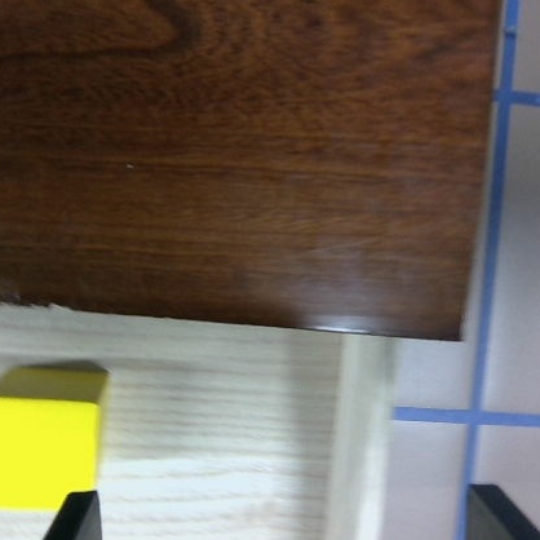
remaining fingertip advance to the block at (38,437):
9.8 centimetres.
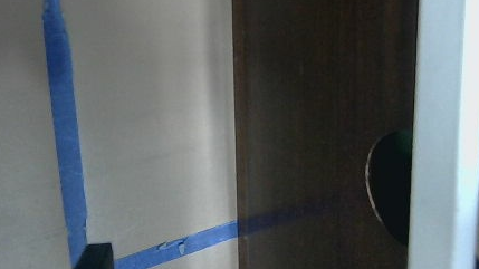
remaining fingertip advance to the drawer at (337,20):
3.6 centimetres.
